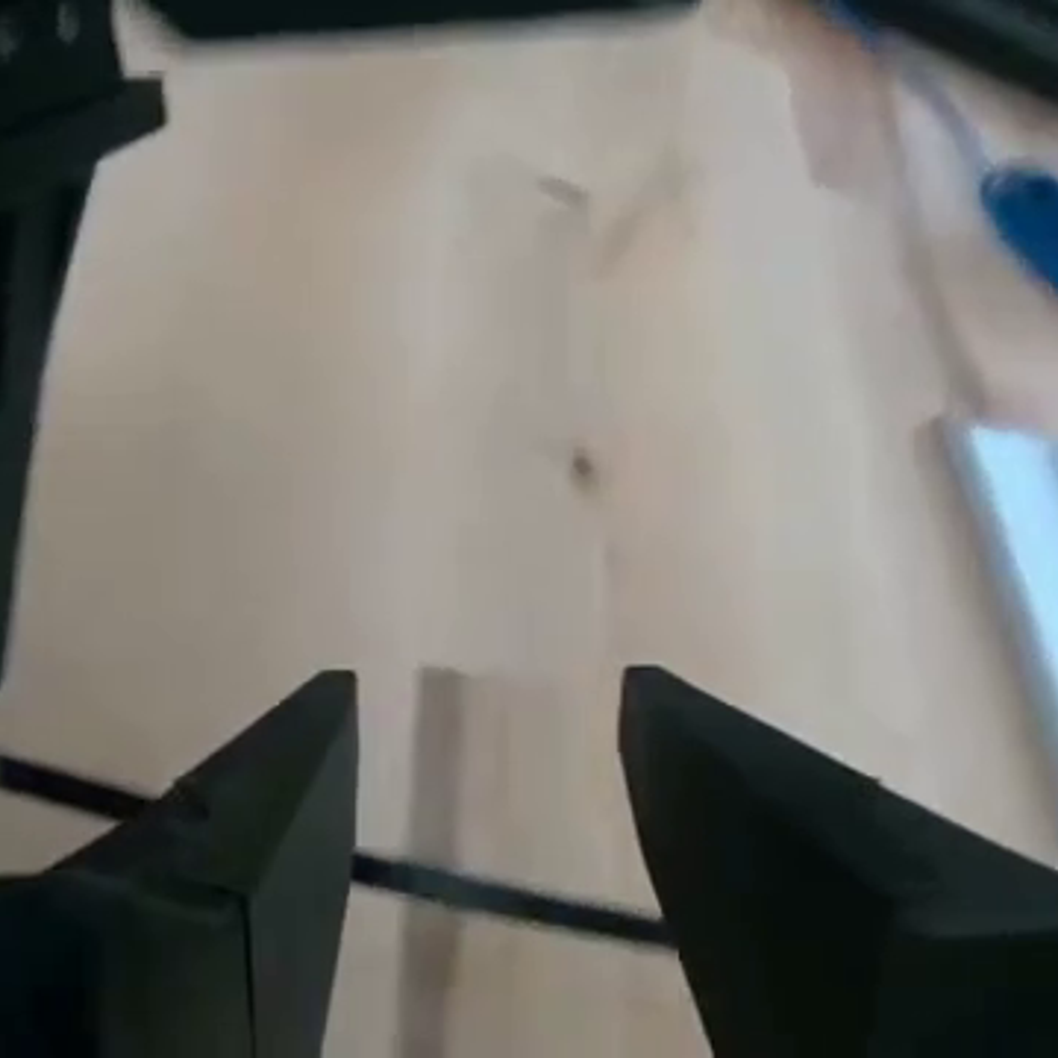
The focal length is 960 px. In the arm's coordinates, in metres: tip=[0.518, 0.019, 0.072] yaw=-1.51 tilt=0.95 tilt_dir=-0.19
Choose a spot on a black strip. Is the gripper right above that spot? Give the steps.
Black strip: pixel (22, 777)
Spot straight below the gripper: (323, 843)
Offset right in the picture: about -0.052 m
Offset up in the picture: about 0.006 m
Picture right, in the arm's axes = (cos(yaw), sin(yaw)) = (cos(-1.51), sin(-1.51)) = (0.061, -0.998)
Picture up, in the arm's axes = (-sin(yaw), cos(yaw)) = (0.998, 0.061)
Move = offset right * picture right + offset up * picture up = -0.052 * (0.061, -0.998) + 0.006 * (0.998, 0.061) = (0.003, 0.052) m
Goal = tip + move = (0.518, 0.019) + (0.003, 0.052) = (0.521, 0.071) m
Length of the move = sqrt(0.003^2 + 0.052^2) = 0.052 m
Lined up (within 0.02 m)? 0.052 >= 0.02, so no
